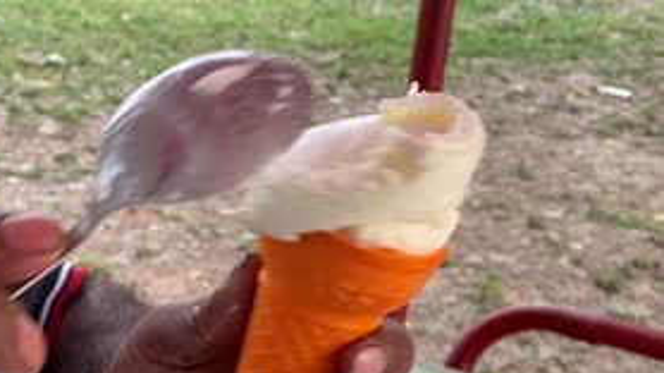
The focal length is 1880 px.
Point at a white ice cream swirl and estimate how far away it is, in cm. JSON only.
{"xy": [376, 175], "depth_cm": 53.0}
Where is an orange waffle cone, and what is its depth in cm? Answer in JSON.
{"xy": [311, 323], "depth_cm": 55.1}
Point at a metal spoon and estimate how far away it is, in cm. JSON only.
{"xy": [194, 137], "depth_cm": 53.2}
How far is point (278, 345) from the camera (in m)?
0.566
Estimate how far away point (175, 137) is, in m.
0.534
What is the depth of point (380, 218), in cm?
52.7
